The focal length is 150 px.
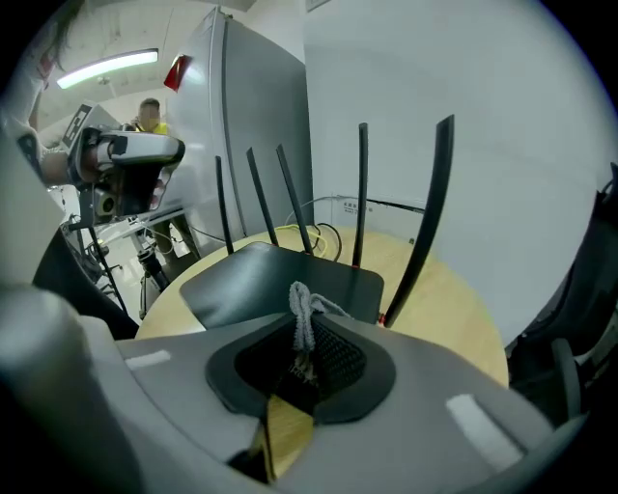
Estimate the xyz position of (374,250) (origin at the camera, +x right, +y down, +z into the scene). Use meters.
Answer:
(0.146, 0.015, 0.306)

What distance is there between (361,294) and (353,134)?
415mm

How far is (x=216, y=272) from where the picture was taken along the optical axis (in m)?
0.19

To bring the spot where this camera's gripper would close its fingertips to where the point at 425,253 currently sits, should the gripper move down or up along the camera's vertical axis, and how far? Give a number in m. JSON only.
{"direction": "up", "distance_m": 0.046}

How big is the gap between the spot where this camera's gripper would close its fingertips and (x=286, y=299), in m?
0.05

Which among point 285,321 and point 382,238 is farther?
point 382,238

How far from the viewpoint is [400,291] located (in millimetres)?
116

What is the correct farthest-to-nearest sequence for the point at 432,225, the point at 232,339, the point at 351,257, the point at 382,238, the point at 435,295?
the point at 382,238 > the point at 351,257 > the point at 435,295 > the point at 432,225 > the point at 232,339

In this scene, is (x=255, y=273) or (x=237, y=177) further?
(x=237, y=177)

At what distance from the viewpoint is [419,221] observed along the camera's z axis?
304 millimetres

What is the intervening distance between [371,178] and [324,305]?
379 mm

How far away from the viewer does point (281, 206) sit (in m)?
0.60

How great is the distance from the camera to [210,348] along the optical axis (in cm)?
5.1

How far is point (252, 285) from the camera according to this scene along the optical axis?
171mm

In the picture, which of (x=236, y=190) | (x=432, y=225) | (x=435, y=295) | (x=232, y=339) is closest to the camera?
(x=232, y=339)

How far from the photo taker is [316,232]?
396 mm

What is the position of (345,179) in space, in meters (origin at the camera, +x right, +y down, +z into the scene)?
(0.113, -0.199, 0.422)

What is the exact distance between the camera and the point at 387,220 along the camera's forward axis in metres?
0.36

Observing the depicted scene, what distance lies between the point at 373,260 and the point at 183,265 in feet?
2.89

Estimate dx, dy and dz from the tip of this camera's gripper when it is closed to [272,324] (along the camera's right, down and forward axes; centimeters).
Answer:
(-1.6, -0.2, -2.3)

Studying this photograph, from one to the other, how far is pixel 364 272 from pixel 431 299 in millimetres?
121

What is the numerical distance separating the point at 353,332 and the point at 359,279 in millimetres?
104

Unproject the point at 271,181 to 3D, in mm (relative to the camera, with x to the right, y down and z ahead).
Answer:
(-140, -235, 517)

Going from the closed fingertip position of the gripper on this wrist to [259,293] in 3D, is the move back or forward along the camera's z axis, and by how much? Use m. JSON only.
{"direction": "forward", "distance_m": 0.052}

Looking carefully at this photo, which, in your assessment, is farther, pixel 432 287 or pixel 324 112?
pixel 324 112

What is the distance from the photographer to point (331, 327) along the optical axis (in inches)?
3.23

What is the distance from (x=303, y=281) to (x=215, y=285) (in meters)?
0.12
